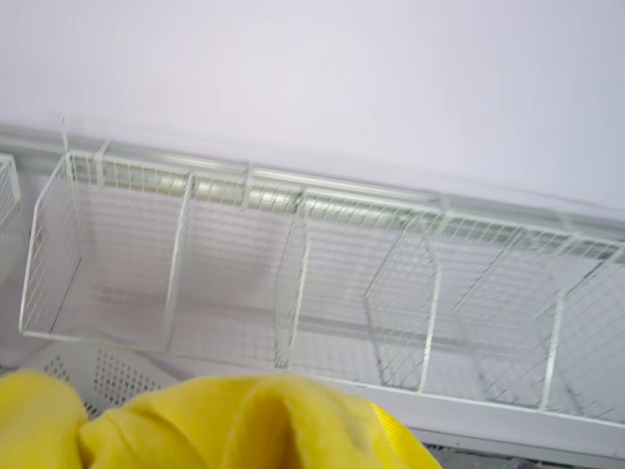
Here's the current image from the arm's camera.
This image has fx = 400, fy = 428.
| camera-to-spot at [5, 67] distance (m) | 0.357 |
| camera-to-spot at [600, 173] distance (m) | 0.499 |
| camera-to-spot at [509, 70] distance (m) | 0.430 |
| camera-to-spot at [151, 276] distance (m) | 0.493 |
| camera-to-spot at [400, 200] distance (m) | 0.466 |
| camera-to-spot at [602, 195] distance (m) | 0.513 |
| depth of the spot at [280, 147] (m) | 0.441 |
